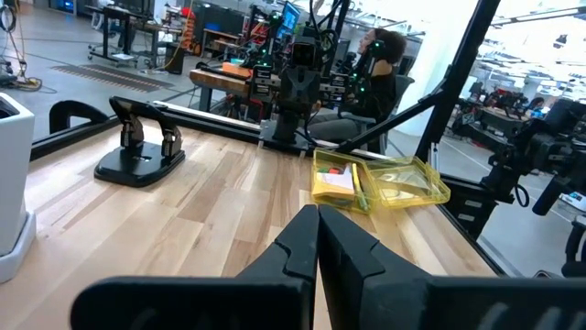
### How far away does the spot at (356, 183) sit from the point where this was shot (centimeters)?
Maybe 60.2 cm.

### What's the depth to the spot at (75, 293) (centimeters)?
Depth: 26.1 cm.

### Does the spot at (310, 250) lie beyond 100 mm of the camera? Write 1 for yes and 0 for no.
0

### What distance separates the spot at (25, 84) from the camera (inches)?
Its depth is about 124.7 in.

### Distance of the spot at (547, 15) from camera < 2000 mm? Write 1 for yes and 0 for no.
0

